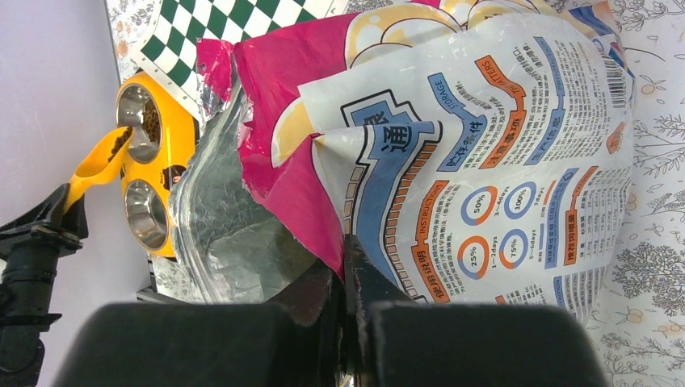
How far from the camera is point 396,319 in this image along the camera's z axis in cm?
3.3

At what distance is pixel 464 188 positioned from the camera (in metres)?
0.183

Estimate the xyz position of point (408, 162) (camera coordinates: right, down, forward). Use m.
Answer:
(0.029, -0.016, 0.160)

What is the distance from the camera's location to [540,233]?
21.5 cm

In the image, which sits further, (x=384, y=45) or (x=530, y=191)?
(x=530, y=191)

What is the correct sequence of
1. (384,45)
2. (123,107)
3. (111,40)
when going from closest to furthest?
1. (384,45)
2. (123,107)
3. (111,40)

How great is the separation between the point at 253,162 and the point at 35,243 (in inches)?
21.98

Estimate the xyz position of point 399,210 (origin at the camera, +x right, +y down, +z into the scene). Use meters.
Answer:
(0.025, 0.006, 0.166)

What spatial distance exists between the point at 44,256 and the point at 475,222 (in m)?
0.610

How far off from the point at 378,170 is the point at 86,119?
80.0 centimetres

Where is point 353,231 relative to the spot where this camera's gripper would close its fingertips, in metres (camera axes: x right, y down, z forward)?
(0.004, -0.003, 0.003)

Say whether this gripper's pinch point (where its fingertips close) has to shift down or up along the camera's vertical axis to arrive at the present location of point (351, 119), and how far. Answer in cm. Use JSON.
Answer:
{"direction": "up", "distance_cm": 5.2}

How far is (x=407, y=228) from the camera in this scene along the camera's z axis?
0.171 meters

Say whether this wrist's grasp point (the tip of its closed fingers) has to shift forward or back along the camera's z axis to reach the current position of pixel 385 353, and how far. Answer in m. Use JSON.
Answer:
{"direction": "back", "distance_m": 0.118}

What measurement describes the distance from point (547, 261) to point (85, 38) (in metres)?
0.893

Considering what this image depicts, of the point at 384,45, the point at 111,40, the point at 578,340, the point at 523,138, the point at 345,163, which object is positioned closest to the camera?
the point at 578,340

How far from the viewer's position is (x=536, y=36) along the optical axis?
7.80 inches

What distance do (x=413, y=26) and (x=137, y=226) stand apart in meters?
0.689

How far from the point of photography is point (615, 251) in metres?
0.335

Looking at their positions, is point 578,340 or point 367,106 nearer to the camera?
point 578,340

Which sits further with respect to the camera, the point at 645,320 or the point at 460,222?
the point at 645,320

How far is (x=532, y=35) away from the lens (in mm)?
197

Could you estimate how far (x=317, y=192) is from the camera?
0.409 ft

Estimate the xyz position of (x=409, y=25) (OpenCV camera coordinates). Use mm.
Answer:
(32, -87, 175)

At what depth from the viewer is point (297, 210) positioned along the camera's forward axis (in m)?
0.119

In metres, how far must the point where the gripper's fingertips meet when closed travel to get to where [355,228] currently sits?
0.008
